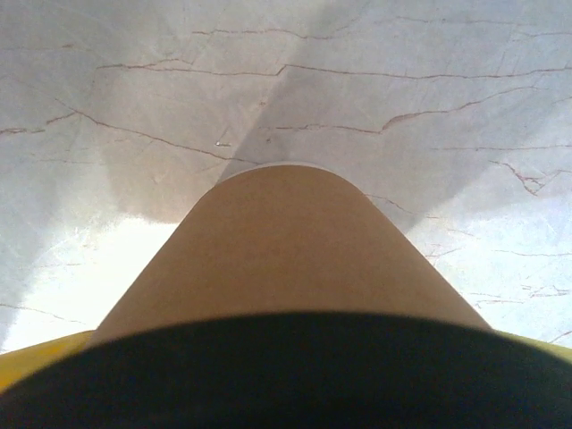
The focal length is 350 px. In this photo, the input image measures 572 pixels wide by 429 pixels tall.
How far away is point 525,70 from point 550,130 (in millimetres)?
22

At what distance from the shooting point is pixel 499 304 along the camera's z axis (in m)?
0.14

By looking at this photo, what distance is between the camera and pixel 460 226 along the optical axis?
0.12m

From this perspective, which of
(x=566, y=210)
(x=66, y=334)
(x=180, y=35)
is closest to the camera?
(x=180, y=35)

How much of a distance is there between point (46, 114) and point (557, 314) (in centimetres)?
19.8

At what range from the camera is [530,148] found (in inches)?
4.31

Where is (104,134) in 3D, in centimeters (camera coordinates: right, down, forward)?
(-5.3, -2.4, 10.4)

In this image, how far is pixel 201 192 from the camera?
4.49 inches

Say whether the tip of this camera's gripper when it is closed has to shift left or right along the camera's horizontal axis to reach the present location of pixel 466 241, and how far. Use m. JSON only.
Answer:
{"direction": "right", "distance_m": 0.065}

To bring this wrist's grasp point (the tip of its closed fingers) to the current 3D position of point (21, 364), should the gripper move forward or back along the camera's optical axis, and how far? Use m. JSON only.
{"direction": "back", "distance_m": 0.021}

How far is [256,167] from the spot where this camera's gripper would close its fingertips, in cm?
5.4

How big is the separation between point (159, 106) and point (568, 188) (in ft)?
0.44

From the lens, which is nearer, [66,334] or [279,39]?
[279,39]

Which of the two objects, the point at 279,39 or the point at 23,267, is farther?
the point at 23,267

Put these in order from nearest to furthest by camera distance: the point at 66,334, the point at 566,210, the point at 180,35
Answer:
the point at 180,35 → the point at 566,210 → the point at 66,334

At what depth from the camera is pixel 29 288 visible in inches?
5.12

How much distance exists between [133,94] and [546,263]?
0.15 m

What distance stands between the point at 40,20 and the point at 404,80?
99mm

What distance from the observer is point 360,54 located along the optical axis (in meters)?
0.10

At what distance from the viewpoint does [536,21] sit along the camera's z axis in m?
0.09

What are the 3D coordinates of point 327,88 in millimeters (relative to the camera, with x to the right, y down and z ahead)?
(13, -36, 100)

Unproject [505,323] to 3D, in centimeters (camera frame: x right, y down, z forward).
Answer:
(9.2, 4.4, 14.3)

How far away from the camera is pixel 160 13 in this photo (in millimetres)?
91

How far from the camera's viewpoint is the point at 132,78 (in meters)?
0.10

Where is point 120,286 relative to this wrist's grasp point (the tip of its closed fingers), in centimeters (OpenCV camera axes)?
(-6.2, -0.9, 3.8)

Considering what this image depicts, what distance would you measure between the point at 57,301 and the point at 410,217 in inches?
5.29

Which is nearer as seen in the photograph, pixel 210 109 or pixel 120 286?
pixel 210 109
